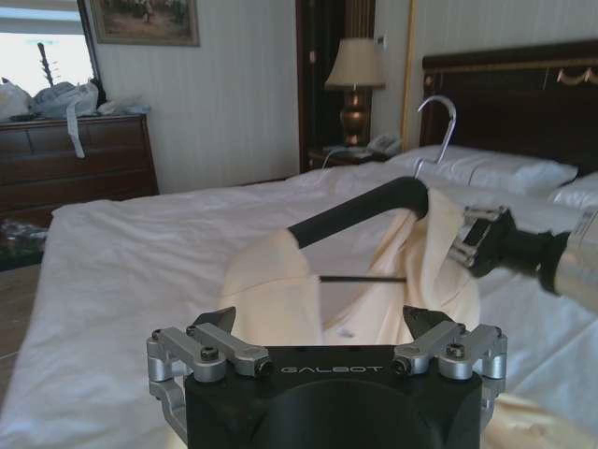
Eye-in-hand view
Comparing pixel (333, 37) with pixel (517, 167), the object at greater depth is pixel (333, 37).
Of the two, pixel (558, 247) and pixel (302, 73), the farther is pixel (302, 73).
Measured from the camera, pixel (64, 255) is 1.05 m away.
